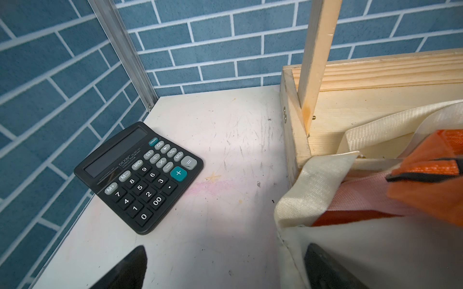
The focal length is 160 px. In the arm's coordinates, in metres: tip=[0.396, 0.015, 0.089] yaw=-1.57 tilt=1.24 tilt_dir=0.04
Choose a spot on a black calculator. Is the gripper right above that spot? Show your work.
Black calculator: pixel (140, 171)
Where the gripper would land: (236, 274)
Gap right in the picture ≈ -0.126 m
Gap up in the picture ≈ 0.111 m
Picture right, in the arm's axes = (cos(yaw), sin(yaw)) = (cos(-1.57), sin(-1.57)) = (0.001, -1.000)
Picture up, in the arm's axes = (-sin(yaw), cos(yaw)) = (1.000, 0.001)
Move = gap right × picture right + gap up × picture up = -0.126 × (0.001, -1.000) + 0.111 × (1.000, 0.001) = (0.111, 0.126) m
Goal = tip + move = (0.396, 0.015) + (0.111, 0.126) = (0.507, 0.141) m
Distance to move = √(0.111² + 0.126²) = 0.168 m
Lined up (within 0.02 m)? 0.168 ≥ 0.02, so no
